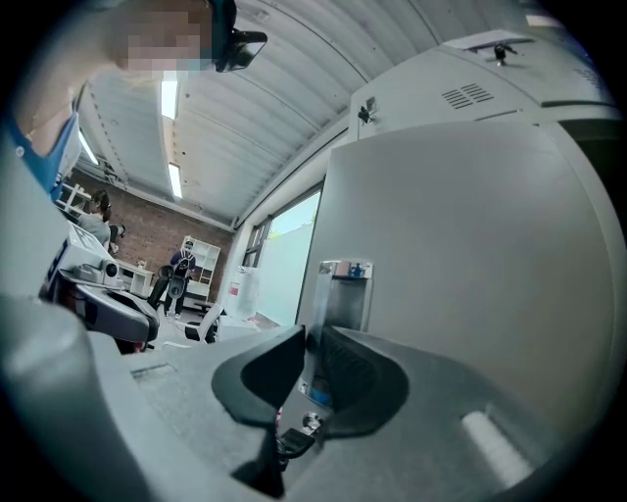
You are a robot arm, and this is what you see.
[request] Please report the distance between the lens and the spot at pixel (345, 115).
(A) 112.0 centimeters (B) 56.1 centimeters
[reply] (A) 112.0 centimeters
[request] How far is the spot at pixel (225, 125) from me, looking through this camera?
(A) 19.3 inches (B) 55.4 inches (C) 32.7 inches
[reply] (B) 55.4 inches
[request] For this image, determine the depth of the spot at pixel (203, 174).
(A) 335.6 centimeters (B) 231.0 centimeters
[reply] (B) 231.0 centimeters
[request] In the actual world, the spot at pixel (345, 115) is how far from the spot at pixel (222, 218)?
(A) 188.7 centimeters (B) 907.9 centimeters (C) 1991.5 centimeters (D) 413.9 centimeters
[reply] (D) 413.9 centimeters
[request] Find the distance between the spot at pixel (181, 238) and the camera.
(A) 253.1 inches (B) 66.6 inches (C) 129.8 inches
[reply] (C) 129.8 inches
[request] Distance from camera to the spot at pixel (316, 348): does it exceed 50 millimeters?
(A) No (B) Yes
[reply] (B) Yes
